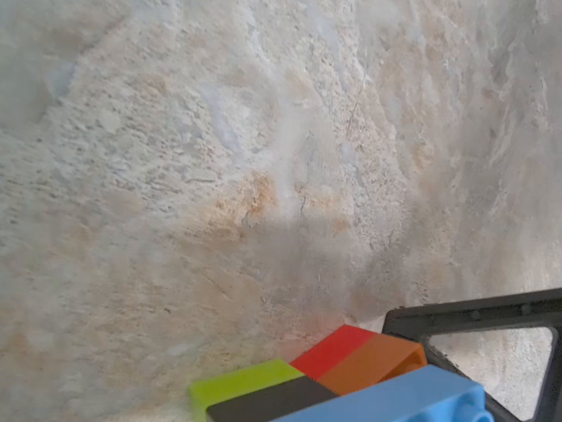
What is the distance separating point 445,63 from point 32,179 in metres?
0.16

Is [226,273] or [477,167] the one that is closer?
[226,273]

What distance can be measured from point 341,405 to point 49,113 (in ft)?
0.30

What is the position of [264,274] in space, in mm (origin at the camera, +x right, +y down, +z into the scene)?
(-5, 20, 130)

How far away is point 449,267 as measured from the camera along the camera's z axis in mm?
178

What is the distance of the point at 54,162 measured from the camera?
10.5 centimetres

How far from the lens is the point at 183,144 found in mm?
121

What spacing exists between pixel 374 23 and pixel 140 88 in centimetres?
8.8

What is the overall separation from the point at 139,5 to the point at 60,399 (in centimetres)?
9.4

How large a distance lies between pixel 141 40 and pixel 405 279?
0.12 metres

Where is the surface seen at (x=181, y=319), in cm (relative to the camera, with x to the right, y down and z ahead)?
(-2.8, 3.0, 11.7)

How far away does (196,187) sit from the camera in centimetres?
12.2

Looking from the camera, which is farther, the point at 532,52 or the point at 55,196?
the point at 532,52

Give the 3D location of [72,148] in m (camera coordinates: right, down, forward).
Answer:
(-0.049, -0.013, 0.108)

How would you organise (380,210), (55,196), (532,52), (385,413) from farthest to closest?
(532,52), (380,210), (55,196), (385,413)

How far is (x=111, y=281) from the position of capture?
10.9cm

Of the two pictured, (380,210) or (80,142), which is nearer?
(80,142)

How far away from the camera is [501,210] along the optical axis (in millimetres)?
198

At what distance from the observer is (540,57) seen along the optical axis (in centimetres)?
21.8

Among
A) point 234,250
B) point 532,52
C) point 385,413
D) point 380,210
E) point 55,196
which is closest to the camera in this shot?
point 385,413

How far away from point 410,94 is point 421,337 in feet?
0.29

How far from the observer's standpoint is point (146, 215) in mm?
114

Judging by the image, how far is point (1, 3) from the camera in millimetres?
104
